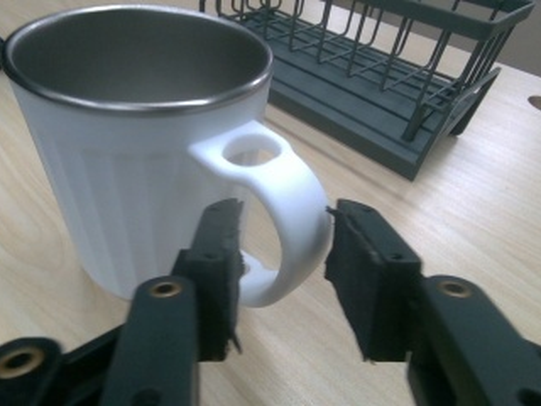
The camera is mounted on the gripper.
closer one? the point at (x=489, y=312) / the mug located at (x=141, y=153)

The point at (x=489, y=312)

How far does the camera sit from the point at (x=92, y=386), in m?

About 0.060 meters

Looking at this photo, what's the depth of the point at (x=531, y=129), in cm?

About 35.2 centimeters

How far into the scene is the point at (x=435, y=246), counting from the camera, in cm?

About 22.4 centimeters

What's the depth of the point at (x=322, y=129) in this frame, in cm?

About 29.8 centimeters

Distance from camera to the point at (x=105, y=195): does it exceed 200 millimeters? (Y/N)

N

